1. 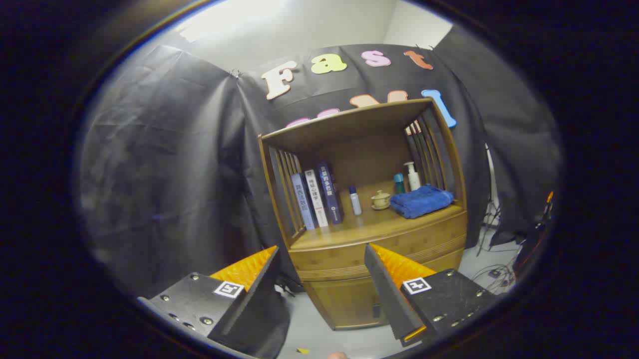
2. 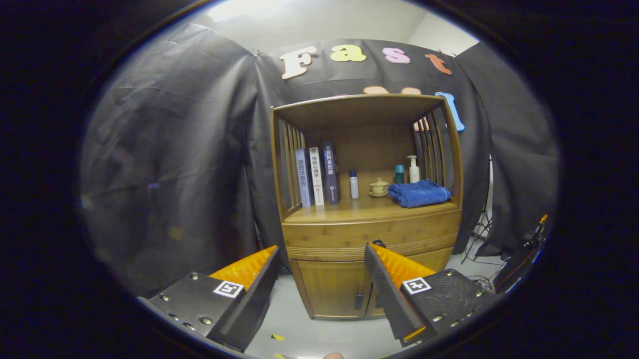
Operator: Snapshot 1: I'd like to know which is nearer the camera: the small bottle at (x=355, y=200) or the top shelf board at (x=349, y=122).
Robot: top shelf board
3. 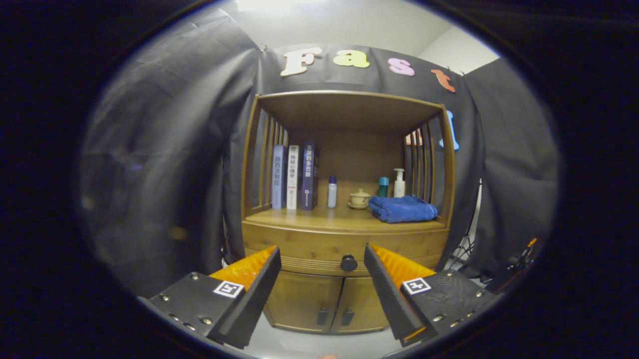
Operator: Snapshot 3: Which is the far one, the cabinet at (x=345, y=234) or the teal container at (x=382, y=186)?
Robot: teal container
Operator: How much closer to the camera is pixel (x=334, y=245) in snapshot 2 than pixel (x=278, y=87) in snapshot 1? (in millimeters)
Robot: 417
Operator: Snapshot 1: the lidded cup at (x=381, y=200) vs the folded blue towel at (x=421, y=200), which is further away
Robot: lidded cup
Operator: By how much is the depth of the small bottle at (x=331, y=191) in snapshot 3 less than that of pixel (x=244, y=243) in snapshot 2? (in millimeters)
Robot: 136
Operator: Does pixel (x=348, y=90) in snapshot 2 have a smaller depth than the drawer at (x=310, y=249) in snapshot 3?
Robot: No.
